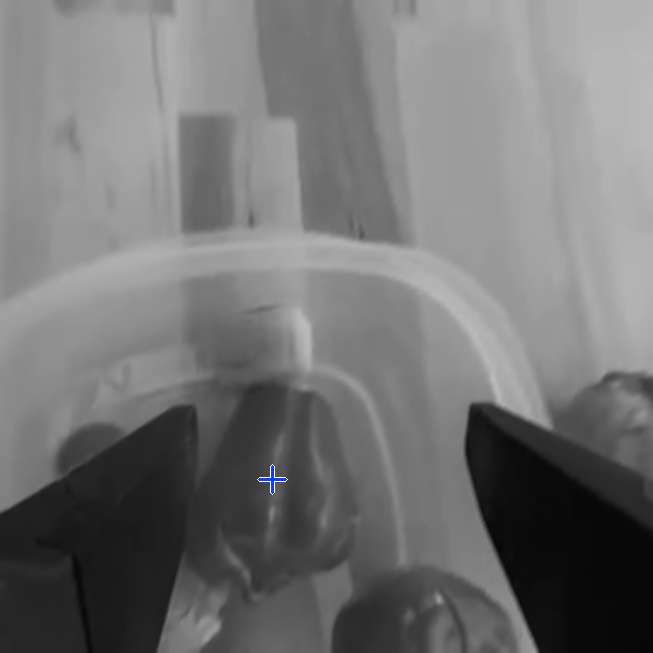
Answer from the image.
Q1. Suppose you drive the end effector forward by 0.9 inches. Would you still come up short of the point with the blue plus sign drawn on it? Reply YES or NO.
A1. YES.

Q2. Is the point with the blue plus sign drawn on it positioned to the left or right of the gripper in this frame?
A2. Left.

